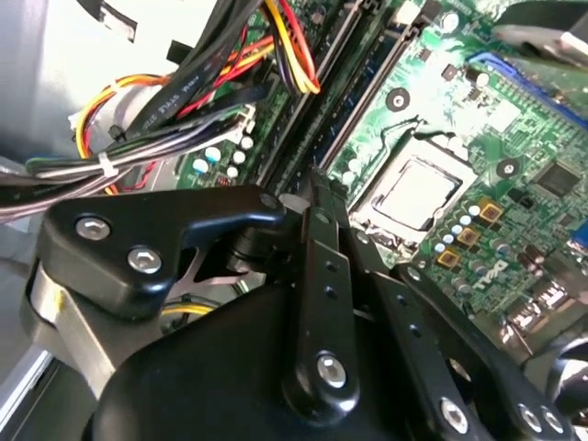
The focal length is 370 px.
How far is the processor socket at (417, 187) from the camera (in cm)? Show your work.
True span ≈ 5.4 cm
Endpoints: (387, 230), (445, 149)
Span in the image = √((445 − 387)² + (230 − 149)²) = 100 px
Distance = focal length × true span ÷ span in the image = 370 × 5.4 ÷ 100 = 20.0 cm
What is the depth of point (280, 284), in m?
0.090
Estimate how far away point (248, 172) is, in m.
0.187
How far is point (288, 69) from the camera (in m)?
0.111
